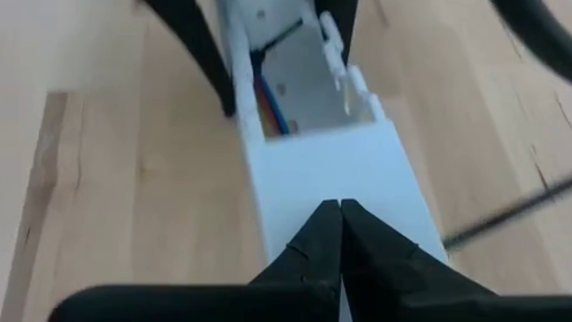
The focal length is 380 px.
- point (393, 313) depth value: 61 mm
- point (64, 8) range from camera: 172 mm
- distance from camera to point (43, 233): 138 mm
- which nearer point (88, 208) or point (509, 49): point (88, 208)
- distance camera to point (95, 140): 149 mm
